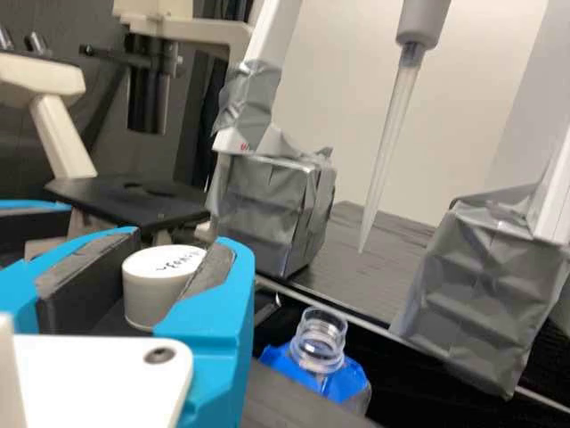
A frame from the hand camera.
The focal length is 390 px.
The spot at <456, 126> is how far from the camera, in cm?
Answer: 74.6 cm
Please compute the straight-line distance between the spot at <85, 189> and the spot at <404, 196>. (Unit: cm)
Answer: 58.8 cm
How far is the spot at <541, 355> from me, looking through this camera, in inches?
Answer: 12.9 in
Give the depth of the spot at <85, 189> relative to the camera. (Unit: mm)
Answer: 474 mm
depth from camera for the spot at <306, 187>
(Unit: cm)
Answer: 36.3 cm
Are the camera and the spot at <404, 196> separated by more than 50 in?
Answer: nope
